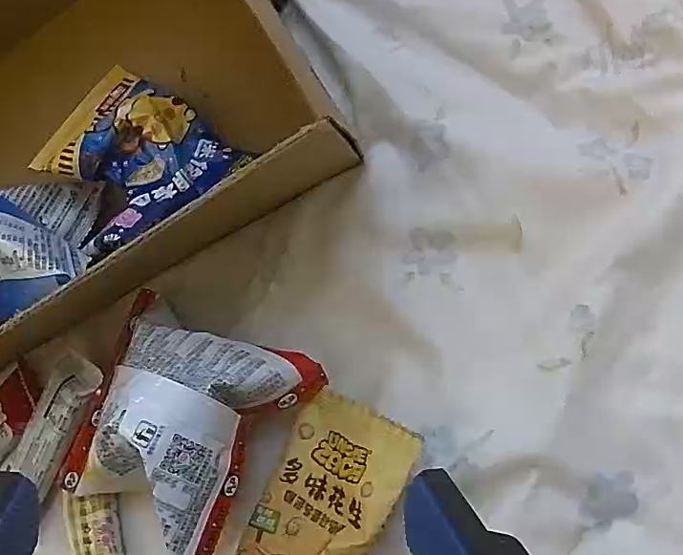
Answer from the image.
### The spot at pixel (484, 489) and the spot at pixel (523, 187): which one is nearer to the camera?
the spot at pixel (484, 489)

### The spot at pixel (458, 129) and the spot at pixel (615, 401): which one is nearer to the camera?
the spot at pixel (615, 401)

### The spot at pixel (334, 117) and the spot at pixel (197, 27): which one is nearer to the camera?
the spot at pixel (334, 117)

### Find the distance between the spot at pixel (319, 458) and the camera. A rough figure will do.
around 8 inches

